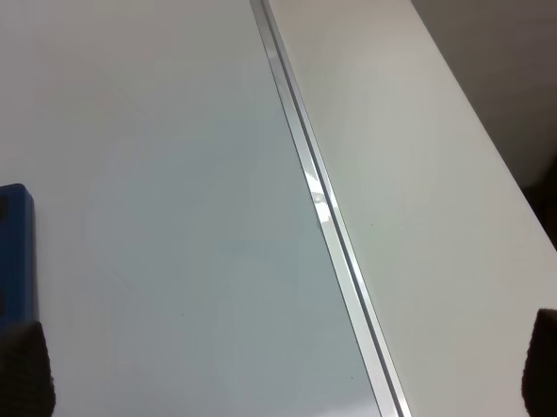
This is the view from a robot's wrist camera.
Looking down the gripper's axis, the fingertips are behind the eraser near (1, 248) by 25.1 cm.
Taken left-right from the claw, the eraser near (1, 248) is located 17.6 cm to the left.
